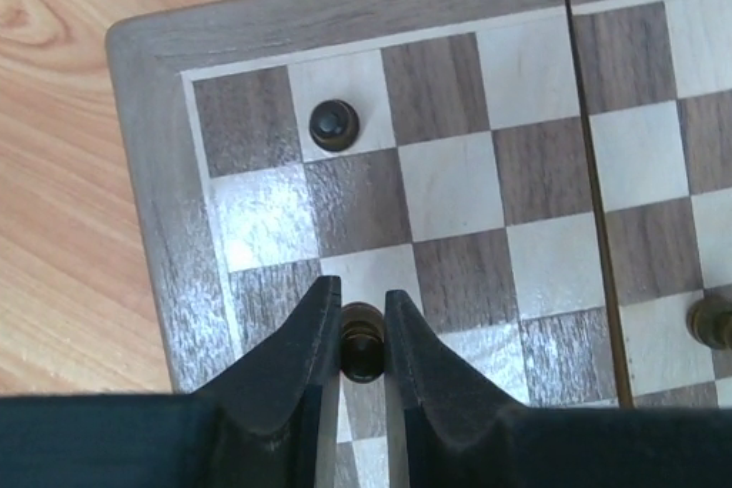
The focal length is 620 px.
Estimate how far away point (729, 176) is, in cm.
19.4
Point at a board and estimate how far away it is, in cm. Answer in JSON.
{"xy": [441, 213], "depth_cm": 19.5}
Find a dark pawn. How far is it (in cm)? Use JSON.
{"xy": [727, 330], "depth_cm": 18.0}
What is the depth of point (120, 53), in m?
0.191
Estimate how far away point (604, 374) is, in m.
0.199
